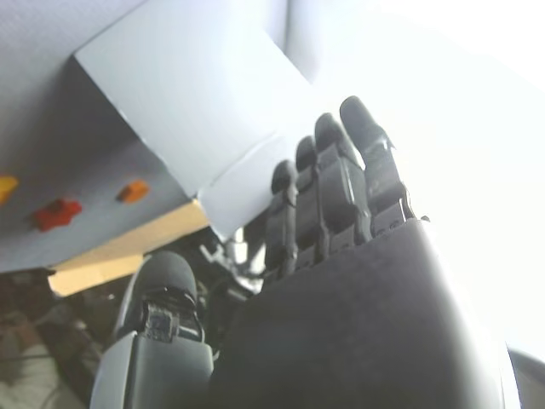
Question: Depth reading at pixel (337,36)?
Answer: About 38.0 cm

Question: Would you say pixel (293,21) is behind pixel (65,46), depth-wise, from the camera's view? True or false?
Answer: True

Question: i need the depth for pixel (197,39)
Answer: About 24.1 cm

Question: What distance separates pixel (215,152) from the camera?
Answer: About 23.6 cm

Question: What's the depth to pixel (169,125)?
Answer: About 23.5 cm

